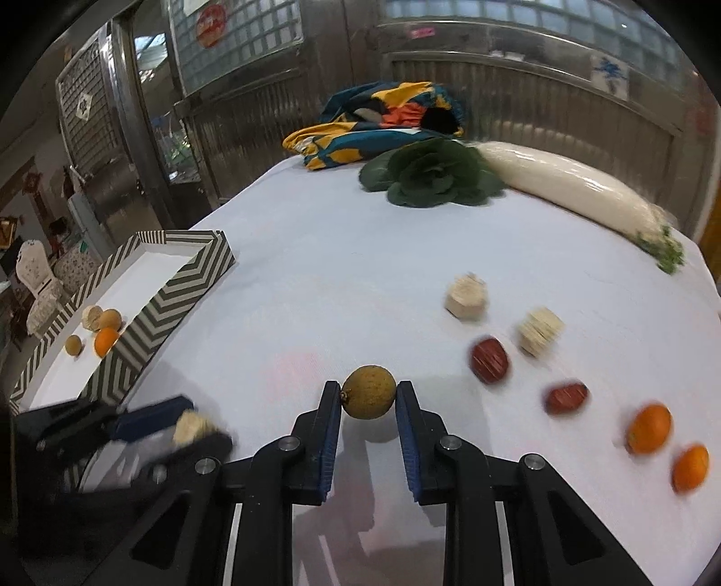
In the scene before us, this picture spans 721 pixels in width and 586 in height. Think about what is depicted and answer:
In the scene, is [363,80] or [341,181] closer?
[341,181]

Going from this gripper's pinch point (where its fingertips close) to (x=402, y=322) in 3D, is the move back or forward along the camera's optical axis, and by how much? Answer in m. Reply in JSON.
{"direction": "forward", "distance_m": 0.051}

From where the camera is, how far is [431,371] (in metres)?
0.154

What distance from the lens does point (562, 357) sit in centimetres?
14.6

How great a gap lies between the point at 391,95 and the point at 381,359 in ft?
1.593

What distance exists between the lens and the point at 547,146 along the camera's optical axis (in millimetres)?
371

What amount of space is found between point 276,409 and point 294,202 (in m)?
0.279

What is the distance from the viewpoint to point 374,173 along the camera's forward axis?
0.315m

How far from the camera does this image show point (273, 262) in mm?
244

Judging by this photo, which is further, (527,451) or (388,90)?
(388,90)

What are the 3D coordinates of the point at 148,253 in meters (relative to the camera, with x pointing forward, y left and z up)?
(0.313, 0.319, 0.099)

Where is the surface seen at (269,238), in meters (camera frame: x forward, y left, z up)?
(0.277, 0.100, 0.087)

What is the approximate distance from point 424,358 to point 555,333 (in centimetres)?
8.1

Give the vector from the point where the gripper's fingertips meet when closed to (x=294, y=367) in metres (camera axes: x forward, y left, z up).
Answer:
(0.036, 0.043, 0.008)

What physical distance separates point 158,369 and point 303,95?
0.705 metres

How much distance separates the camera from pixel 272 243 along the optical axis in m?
0.267

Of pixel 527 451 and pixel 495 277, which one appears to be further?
pixel 495 277

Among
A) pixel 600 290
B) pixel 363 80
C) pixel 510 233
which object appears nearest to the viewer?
pixel 600 290

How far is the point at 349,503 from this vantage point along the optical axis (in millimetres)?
110

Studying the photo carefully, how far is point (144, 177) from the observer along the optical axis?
1.207 meters

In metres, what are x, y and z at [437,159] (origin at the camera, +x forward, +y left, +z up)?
(0.275, -0.086, 0.185)

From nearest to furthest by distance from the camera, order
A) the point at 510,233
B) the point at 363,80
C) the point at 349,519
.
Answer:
the point at 349,519 < the point at 510,233 < the point at 363,80

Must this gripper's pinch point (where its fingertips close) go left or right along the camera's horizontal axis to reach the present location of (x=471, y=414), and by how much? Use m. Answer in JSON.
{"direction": "right", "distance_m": 0.056}

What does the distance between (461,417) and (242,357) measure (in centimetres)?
14.1

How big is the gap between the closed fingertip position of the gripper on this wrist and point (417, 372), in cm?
4.0

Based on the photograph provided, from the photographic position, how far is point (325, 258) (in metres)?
0.237

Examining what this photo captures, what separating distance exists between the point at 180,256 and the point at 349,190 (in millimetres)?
233
